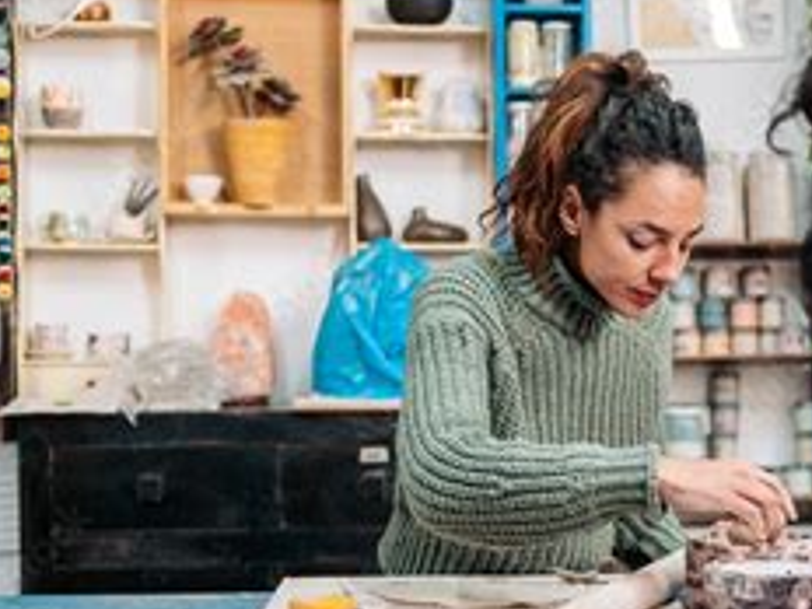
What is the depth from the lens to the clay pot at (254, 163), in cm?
488.7
